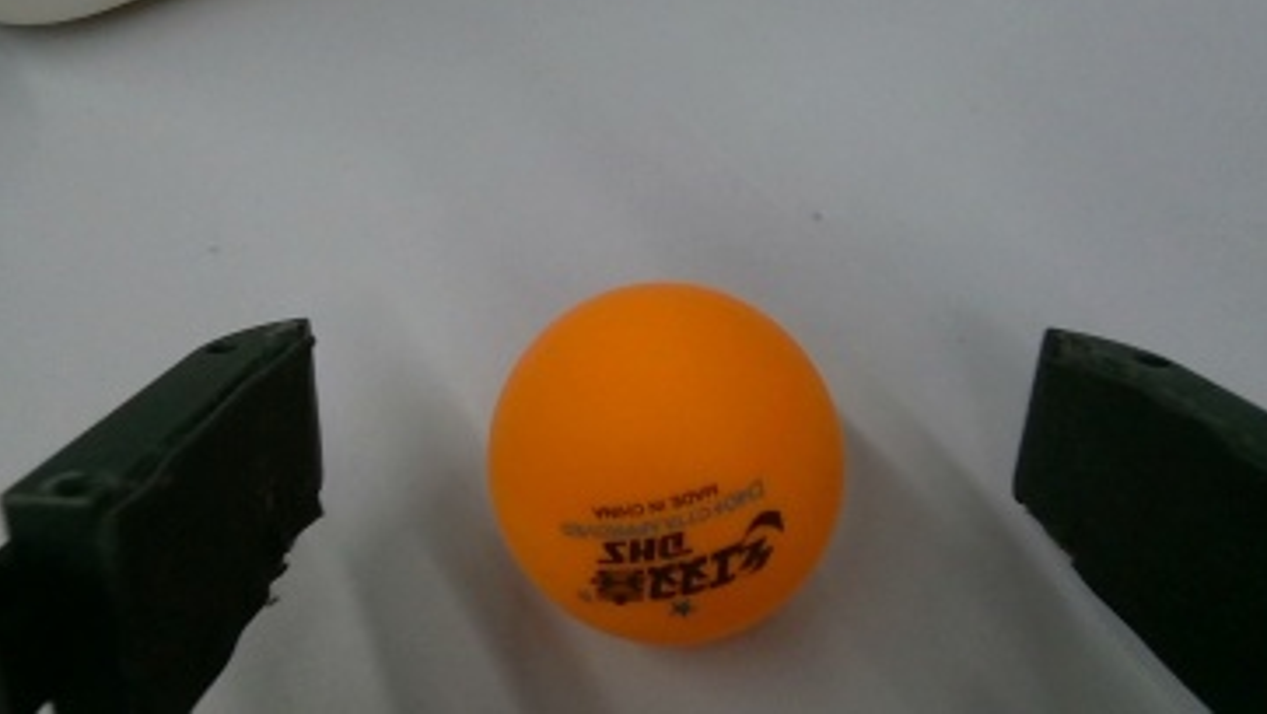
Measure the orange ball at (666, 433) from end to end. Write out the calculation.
Physical span: about 3.7 cm
Edges: (666, 285), (666, 642)
Span in the image = 642 - 285 = 357 px
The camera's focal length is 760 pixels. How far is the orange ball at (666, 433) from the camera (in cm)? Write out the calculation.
Depth = focal length * physical span / span in the image = 760 * 3.7 / 357 = 7.9 cm
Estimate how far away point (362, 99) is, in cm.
15.4
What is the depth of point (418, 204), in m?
0.138
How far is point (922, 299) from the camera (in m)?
0.122
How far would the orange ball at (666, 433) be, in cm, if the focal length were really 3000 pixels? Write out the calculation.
Depth = focal length * physical span / span in the image = 3000 * 3.7 / 357 = 31.1 cm
